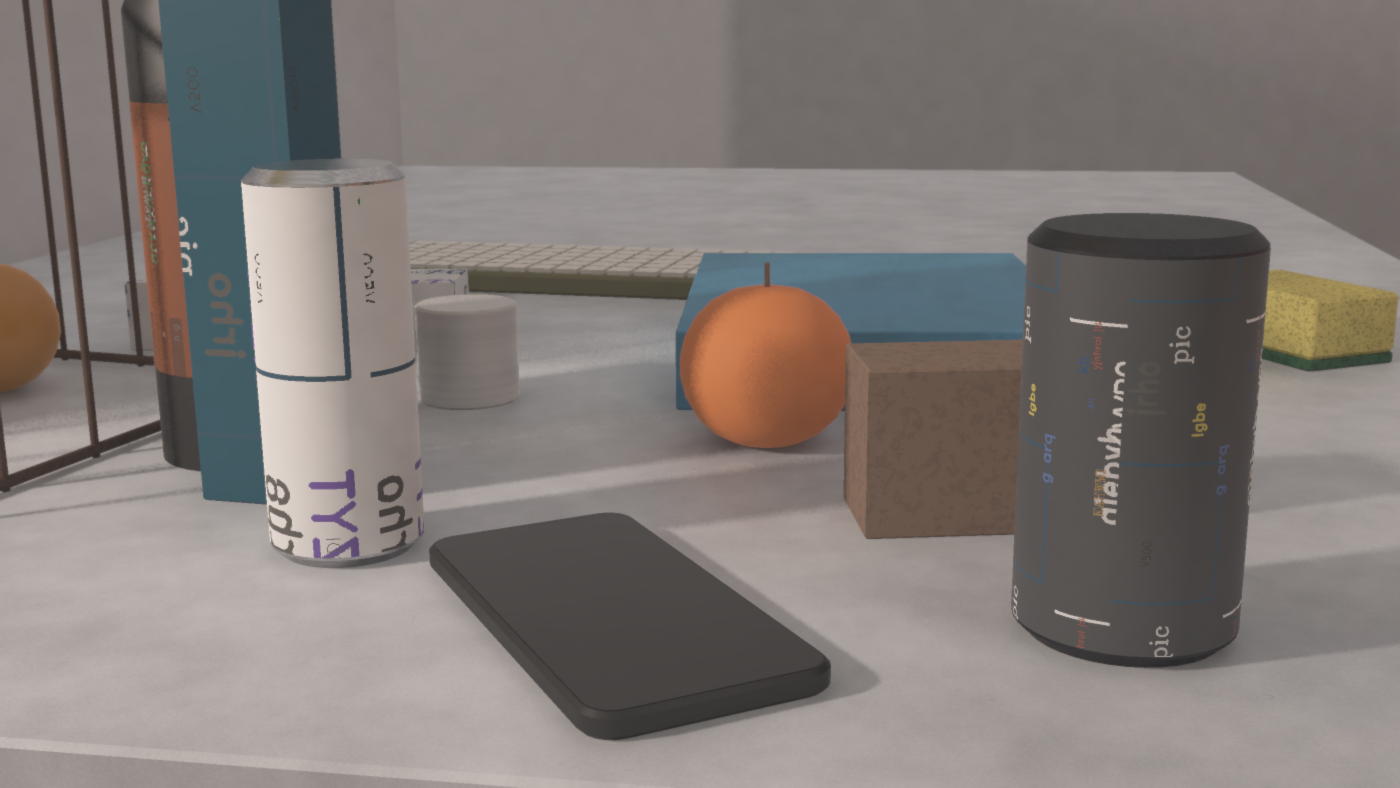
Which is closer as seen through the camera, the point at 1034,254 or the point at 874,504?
the point at 1034,254

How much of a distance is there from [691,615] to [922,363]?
14.0 cm

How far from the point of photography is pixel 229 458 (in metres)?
0.576

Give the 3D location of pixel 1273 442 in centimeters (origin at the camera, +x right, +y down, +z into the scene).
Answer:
(25.0, 2.1, 65.3)

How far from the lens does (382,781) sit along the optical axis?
0.371 m

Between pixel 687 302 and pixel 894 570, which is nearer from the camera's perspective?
pixel 894 570

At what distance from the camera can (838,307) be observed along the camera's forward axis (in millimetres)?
762

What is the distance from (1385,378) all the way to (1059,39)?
7.861ft

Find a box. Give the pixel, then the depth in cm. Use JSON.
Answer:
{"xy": [932, 437], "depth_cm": 52.6}

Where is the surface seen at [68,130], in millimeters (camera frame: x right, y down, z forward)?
(-528, -220, 1255)

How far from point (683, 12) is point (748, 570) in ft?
9.057

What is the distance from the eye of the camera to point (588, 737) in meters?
0.386

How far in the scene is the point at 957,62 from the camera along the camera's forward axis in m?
3.067

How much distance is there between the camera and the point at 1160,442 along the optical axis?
405mm

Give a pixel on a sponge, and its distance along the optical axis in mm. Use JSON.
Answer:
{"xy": [1326, 323], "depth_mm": 780}

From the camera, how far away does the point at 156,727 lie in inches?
15.50

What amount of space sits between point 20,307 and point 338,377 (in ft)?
1.080

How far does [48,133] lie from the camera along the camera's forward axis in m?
1.227

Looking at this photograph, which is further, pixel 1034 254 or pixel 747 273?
pixel 747 273
